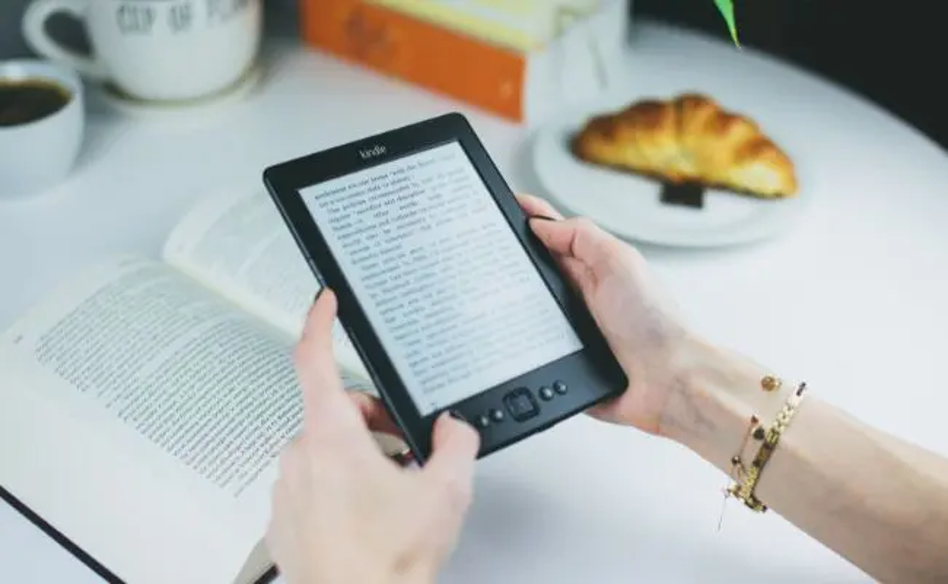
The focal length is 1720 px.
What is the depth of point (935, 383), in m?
0.992
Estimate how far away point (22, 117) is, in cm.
112.9
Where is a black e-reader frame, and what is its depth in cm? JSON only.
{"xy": [487, 405], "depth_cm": 87.3}
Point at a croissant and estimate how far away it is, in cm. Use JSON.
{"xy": [687, 146], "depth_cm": 115.1}
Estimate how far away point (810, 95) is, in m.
1.262
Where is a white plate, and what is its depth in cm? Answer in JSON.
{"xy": [643, 199], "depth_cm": 113.1}
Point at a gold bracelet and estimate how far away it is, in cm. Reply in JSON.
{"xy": [766, 451], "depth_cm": 89.1}
